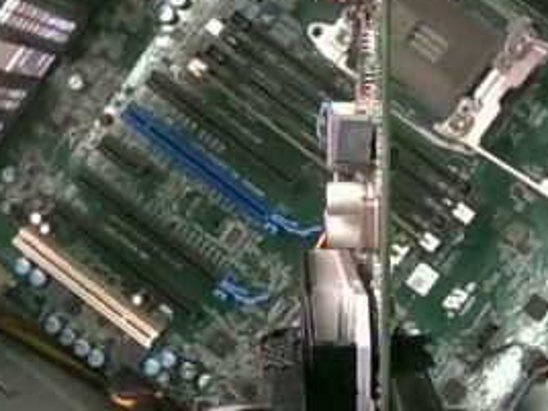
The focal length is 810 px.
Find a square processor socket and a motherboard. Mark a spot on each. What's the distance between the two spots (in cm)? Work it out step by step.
Square processor socket: at (444, 46), depth ≈ 39.7 cm
Motherboard: at (148, 209), depth ≈ 40.4 cm
Difference across the image ≈ 16.8 cm
Depth difference = 40.4 − 39.7 = 0.7 cm
Distance = √(difference across the image² + depth difference²) = √(16.8² + 0.7²) = 16.8 cm
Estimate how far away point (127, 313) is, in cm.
39.0
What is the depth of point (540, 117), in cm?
39.5
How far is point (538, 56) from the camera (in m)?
0.38
